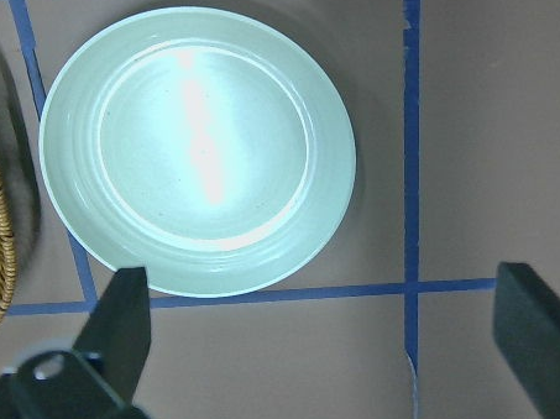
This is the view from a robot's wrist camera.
the plate seen at (x=197, y=140) - width ... 0.195 metres
